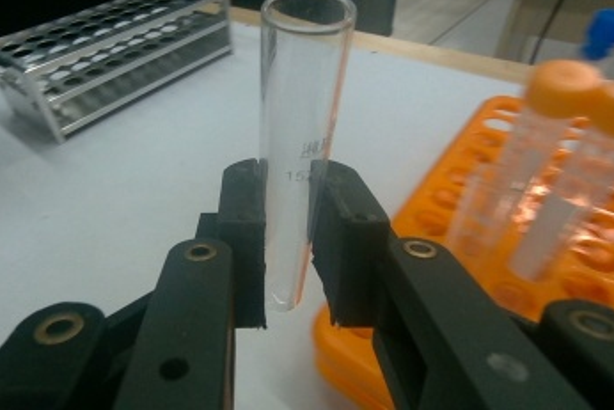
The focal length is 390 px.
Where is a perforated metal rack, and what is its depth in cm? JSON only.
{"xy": [82, 63], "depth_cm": 35.9}
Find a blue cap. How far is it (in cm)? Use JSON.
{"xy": [613, 23], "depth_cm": 17.9}
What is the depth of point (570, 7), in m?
1.20
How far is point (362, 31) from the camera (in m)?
1.83
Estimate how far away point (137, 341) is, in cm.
5.3
